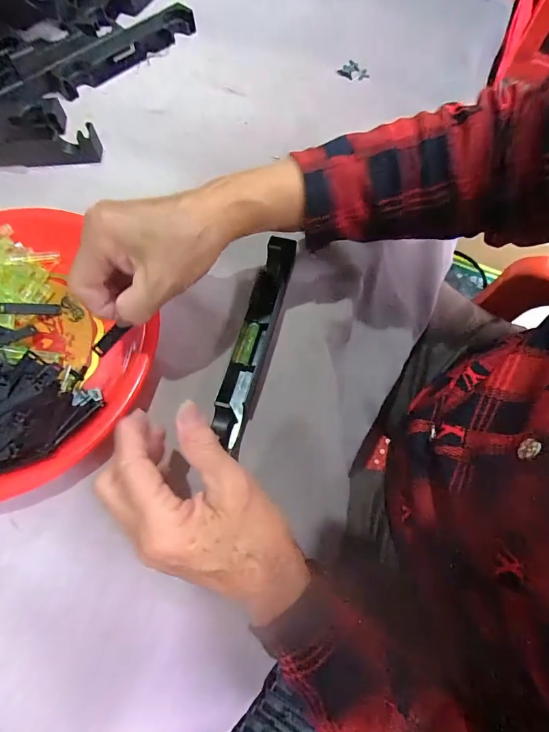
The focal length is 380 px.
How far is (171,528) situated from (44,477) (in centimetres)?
13.8

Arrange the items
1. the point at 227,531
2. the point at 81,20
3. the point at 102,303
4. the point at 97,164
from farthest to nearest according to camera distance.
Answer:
the point at 81,20 > the point at 97,164 > the point at 102,303 > the point at 227,531

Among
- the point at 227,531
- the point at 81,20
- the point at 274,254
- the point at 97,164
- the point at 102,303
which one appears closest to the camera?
the point at 227,531

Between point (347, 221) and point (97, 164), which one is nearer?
point (347, 221)

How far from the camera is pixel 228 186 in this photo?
249 mm

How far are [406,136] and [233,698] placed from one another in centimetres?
44.1

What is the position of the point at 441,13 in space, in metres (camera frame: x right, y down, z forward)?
(0.231, -0.488, 0.529)

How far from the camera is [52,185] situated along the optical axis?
41.8 centimetres

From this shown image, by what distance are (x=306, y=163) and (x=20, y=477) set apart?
0.974 ft

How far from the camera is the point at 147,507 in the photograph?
0.197m

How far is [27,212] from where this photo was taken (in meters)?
0.359

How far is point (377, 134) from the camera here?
26.3 centimetres

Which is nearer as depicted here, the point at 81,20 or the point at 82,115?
the point at 82,115

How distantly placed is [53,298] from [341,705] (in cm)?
36.6

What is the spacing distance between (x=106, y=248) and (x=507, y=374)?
0.275 m

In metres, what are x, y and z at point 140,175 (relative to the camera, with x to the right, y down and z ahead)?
(-0.147, -0.209, 0.417)

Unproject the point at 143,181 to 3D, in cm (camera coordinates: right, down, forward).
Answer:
(-14.3, -20.2, 41.9)

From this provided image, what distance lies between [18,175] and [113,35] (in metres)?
0.224

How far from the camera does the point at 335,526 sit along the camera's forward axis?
33.1 cm

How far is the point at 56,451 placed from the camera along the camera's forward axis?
28.2 cm

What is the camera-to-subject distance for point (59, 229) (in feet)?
1.192

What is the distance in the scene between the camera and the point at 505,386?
0.257 m

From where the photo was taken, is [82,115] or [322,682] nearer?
[322,682]
